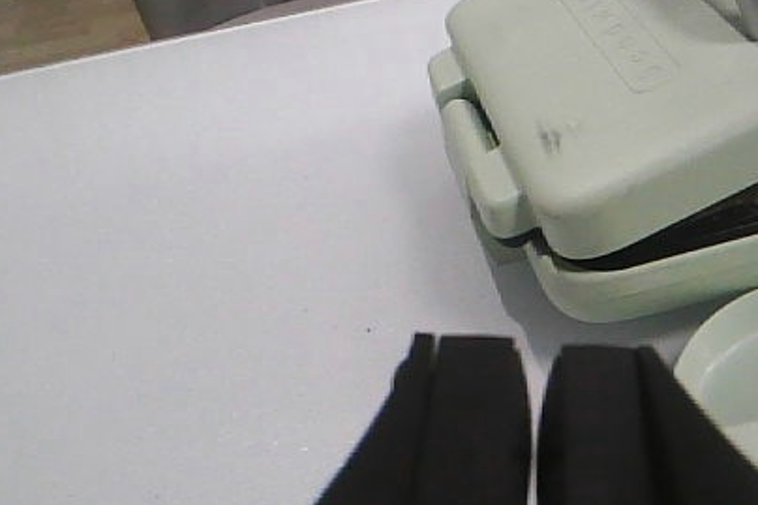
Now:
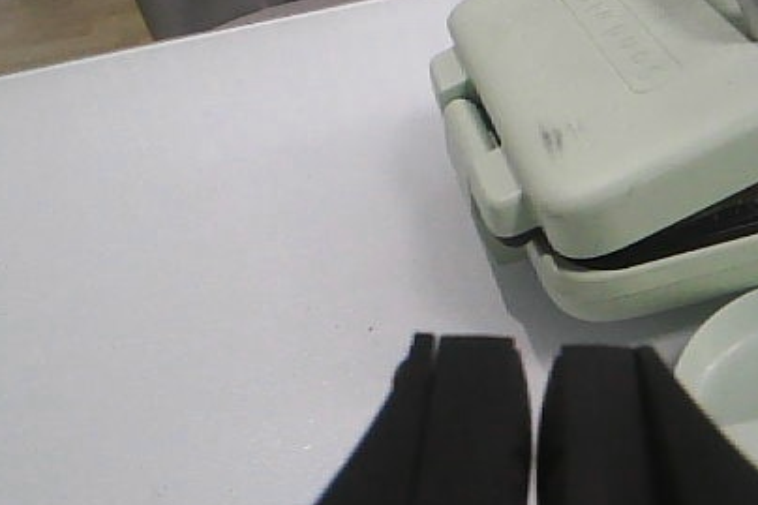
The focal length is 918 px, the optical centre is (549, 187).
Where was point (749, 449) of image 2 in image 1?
[749, 450]
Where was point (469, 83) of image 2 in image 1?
[468, 83]
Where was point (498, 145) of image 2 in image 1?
[496, 146]
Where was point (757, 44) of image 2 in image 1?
[756, 43]
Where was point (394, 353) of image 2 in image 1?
[394, 354]
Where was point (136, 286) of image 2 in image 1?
[133, 287]
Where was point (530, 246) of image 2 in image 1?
[528, 247]
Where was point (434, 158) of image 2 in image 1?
[432, 159]
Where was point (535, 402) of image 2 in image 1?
[535, 402]
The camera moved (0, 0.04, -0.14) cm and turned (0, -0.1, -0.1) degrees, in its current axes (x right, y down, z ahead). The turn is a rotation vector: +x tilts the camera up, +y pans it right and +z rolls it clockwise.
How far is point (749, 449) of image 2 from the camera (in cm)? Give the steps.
Match in image 1: (749, 450)
Lens distortion: small
Corrected for the turn = (749, 450) rotated by (0, 0.1, 0.1) degrees = (750, 450)
Disparity in x = 750 - 749 = 1 px, too small to triangulate
Depth by eye ≈ 40.0 cm
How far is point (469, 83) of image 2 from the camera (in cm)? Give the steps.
Match in image 1: (468, 83)
Lens distortion: small
Corrected for the turn = (468, 83) rotated by (0, 0.1, 0.1) degrees = (470, 83)
Disparity in x = 470 - 469 = 1 px, too small to triangulate
Depth by eye ≈ 54.3 cm
